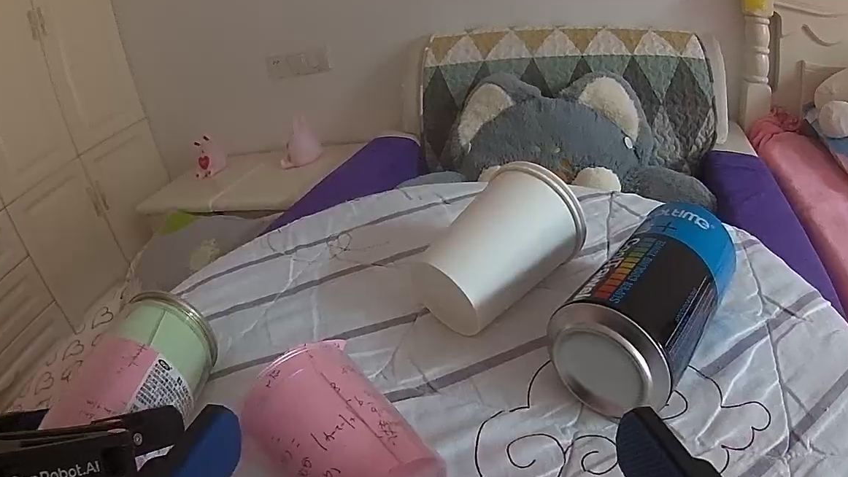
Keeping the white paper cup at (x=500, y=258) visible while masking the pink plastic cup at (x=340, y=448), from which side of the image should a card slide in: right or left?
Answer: Left
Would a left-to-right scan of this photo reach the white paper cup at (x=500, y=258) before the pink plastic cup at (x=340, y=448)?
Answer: No
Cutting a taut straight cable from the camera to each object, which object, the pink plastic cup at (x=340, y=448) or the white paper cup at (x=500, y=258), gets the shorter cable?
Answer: The pink plastic cup
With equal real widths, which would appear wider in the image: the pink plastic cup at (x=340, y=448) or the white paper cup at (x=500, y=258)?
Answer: The pink plastic cup
